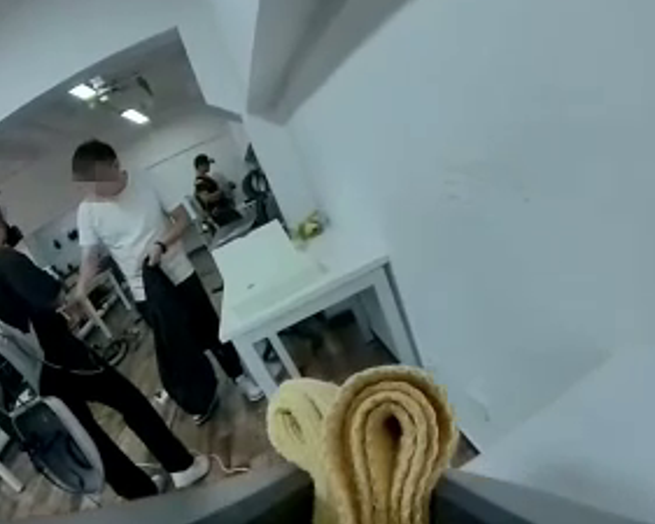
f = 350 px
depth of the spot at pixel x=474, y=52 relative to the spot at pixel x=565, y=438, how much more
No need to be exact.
26 centimetres
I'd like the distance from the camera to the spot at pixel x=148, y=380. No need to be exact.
308 centimetres
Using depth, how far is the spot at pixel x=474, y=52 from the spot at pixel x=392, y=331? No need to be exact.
103 centimetres
